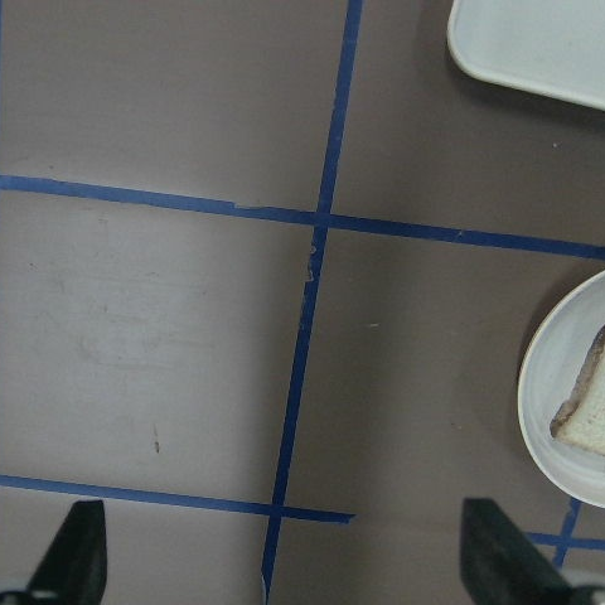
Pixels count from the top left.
How should the gripper move sideways to get away from the plate at 598,479: to the left or to the right?
left
Which horizontal side of the bread at 595,421 does the robot's hand occupy in the photo?
left
